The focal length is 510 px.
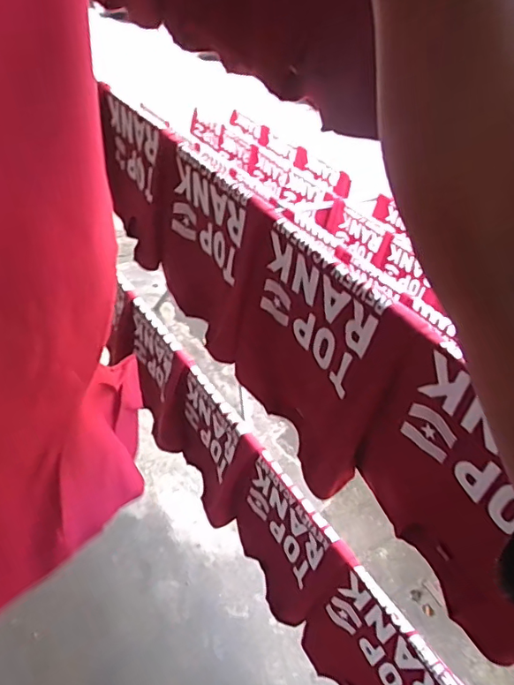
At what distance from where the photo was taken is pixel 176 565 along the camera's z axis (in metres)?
1.61

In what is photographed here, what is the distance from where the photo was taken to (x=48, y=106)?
0.24 metres

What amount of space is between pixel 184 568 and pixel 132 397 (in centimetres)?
125.2

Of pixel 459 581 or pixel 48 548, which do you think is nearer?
pixel 48 548

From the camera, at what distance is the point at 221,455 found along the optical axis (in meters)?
1.25

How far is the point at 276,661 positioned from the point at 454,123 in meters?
1.58

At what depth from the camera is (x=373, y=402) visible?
27.42 inches

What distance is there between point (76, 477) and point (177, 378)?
87.2cm

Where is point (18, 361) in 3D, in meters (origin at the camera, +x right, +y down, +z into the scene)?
(-0.153, 0.012, 0.325)

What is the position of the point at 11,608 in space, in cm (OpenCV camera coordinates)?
(-69.0, 74.9, 142.6)

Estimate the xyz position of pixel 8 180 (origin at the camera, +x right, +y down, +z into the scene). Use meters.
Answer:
(-0.122, -0.080, 0.249)

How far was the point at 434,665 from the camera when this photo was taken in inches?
32.48

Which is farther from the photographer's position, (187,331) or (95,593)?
(187,331)

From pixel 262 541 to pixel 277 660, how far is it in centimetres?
51.1

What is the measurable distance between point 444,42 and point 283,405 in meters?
0.74

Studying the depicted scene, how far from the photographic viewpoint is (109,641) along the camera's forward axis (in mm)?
1429

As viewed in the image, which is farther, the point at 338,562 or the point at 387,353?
the point at 338,562

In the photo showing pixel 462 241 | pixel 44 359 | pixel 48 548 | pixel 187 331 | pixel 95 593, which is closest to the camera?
pixel 462 241

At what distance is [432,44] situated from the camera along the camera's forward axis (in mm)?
217

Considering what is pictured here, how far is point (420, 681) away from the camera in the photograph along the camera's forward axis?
0.85 metres

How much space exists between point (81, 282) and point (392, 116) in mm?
210

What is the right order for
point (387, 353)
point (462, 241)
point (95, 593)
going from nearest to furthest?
point (462, 241) → point (387, 353) → point (95, 593)

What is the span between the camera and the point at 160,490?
179.9 cm
